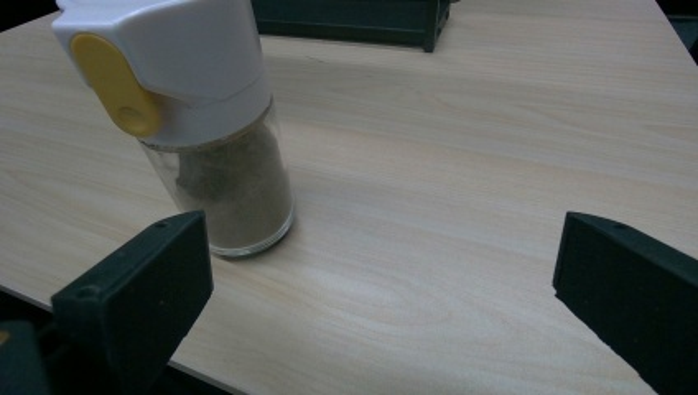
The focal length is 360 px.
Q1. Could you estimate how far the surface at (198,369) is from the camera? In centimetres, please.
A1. 15.6 cm

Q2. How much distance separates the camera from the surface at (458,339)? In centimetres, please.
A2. 15.7 cm

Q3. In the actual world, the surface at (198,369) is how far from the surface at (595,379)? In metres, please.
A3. 0.166 m

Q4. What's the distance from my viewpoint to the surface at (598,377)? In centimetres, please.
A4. 14.3 cm

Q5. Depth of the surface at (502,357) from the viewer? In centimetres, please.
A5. 15.0 cm

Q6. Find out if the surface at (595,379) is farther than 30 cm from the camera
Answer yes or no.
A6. no

